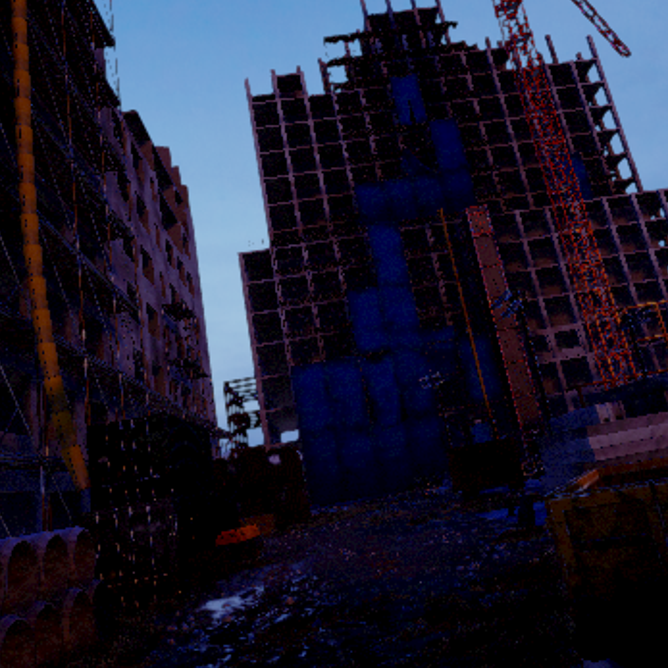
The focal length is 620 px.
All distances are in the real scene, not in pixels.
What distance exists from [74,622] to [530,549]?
370 inches

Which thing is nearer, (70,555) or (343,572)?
(70,555)

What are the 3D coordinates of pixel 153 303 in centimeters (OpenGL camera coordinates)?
(-1229, 219, -4249)

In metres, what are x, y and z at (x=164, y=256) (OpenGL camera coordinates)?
(-13.27, 6.16, -48.84)

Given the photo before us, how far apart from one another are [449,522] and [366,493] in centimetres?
4667

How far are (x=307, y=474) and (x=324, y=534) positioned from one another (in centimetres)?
4042

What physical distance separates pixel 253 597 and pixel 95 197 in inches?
780

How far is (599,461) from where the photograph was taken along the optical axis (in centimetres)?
1593

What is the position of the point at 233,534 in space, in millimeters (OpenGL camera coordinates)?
(-3334, -6703, -21184)

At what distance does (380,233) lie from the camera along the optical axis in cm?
7608

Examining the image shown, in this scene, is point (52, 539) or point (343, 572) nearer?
point (52, 539)

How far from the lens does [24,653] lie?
9610 millimetres

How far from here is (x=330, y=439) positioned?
7016 centimetres

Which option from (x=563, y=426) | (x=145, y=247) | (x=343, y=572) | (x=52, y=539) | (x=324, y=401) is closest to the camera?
(x=52, y=539)

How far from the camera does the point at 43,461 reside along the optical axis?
18178 millimetres

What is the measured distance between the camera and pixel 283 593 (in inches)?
590

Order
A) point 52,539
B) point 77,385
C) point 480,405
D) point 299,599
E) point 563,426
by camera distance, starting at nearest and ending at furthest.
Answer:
1. point 52,539
2. point 299,599
3. point 563,426
4. point 77,385
5. point 480,405

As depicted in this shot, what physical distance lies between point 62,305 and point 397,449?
49093mm

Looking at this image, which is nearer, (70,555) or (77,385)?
(70,555)

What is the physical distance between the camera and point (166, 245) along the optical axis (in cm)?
5332

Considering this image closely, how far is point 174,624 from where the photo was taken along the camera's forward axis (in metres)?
13.2

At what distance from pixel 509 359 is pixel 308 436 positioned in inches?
978

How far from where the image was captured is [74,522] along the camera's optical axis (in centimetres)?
1608
